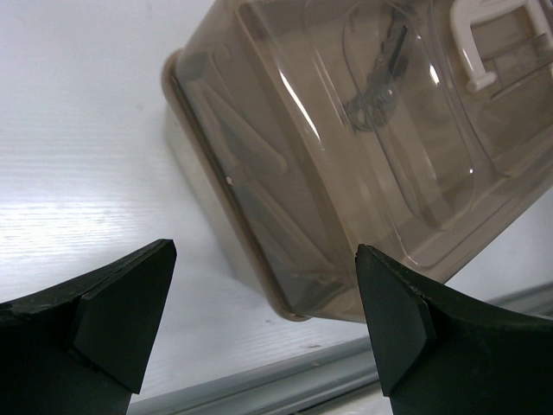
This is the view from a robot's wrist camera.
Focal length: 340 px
For this image, determine the depth of point (505, 258). Use a full sentence.
Answer: The depth of point (505, 258) is 0.562 meters.
For this image, determine the depth of point (320, 334). Use a full sentence.
Answer: The depth of point (320, 334) is 0.388 meters.
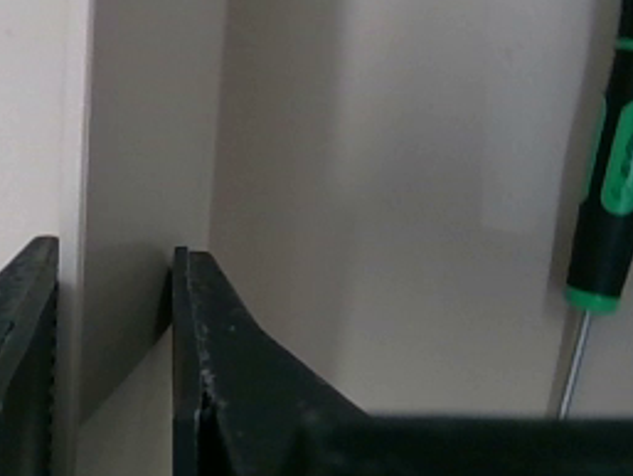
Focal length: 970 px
For this image, determine the depth of point (343, 173). Use a full sentence.
Answer: The depth of point (343, 173) is 0.221 meters.
For this image, determine the depth of point (50, 247). Use a full sentence.
Answer: The depth of point (50, 247) is 0.137 meters.
